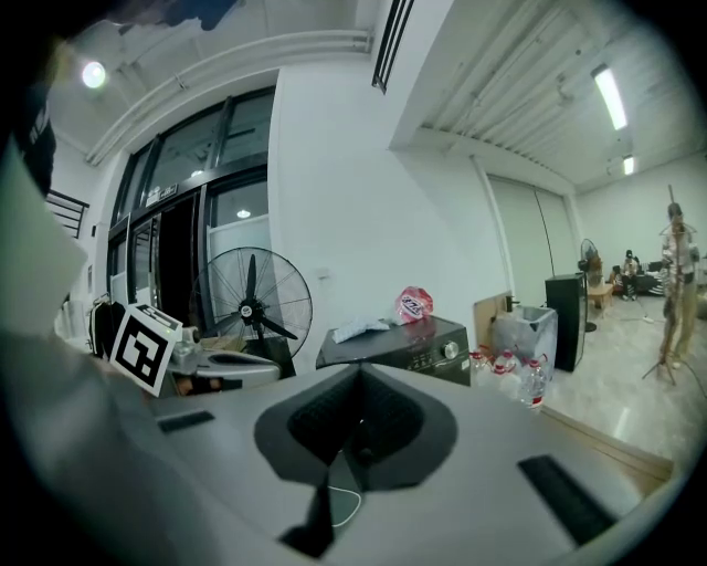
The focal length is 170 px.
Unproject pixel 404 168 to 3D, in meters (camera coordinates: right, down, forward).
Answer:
(0.449, -1.128, 1.457)

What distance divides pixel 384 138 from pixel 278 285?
1.79 meters

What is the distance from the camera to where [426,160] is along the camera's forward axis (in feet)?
4.94

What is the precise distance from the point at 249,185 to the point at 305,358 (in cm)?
208.3

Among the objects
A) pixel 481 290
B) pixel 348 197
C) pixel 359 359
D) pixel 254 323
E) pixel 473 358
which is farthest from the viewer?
pixel 481 290

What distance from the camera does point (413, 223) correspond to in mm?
1434

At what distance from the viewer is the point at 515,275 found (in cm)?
177.8

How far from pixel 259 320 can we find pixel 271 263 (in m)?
0.37

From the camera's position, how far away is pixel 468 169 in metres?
1.60

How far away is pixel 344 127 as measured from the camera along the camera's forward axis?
139.3 centimetres

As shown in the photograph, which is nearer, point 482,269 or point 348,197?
point 348,197

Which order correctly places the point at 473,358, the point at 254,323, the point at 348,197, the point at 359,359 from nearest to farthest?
the point at 359,359
the point at 254,323
the point at 473,358
the point at 348,197

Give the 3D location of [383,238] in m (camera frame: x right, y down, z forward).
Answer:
(0.204, -0.367, 1.389)

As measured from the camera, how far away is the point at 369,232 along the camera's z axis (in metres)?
1.37

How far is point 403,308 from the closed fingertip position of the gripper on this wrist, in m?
0.80

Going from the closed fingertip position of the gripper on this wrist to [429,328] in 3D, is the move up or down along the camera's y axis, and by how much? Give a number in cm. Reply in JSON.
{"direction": "down", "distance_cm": 15.8}

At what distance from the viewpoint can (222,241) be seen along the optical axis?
155.1 centimetres

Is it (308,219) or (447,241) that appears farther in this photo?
(447,241)

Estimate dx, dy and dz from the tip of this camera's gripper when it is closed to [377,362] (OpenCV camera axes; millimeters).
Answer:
(66, 225, 432)

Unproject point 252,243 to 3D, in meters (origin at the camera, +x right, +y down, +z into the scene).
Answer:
(-1.152, -0.402, 1.586)

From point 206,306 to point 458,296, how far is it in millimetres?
2587

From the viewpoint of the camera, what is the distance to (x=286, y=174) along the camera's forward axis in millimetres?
1301

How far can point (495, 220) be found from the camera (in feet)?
5.21

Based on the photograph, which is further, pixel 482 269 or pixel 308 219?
pixel 482 269

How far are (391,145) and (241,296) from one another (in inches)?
74.44

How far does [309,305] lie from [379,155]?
1551 mm

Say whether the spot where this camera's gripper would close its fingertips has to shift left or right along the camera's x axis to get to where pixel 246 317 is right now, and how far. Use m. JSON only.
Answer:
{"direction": "left", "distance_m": 0.710}
